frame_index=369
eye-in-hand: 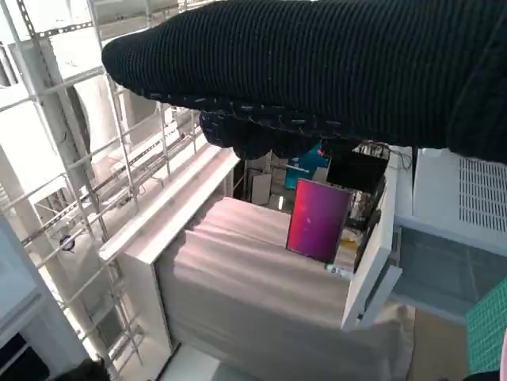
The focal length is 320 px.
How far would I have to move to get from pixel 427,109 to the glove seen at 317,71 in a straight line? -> ~2.3 cm
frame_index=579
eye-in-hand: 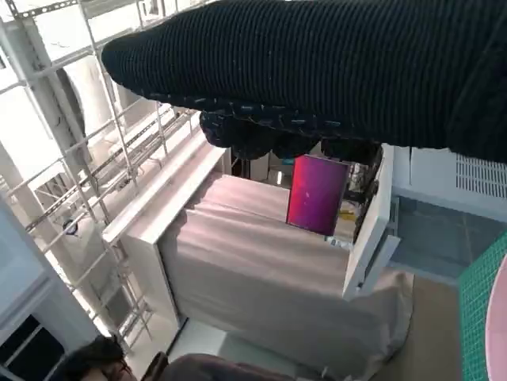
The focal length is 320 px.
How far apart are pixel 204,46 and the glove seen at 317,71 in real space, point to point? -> Roughly 2.7 cm.
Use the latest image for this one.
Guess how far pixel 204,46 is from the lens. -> Maybe 7.3 cm.
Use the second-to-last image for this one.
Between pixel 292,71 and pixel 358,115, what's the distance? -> About 1.7 cm, straight-line.
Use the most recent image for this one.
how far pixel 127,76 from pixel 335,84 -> Approximately 5.5 cm.
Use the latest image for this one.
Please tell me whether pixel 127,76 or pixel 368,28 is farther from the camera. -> pixel 127,76
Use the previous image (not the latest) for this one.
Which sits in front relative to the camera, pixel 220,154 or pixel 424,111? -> Pretty sure it's pixel 424,111.
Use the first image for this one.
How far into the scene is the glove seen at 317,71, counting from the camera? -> 6.6 cm.
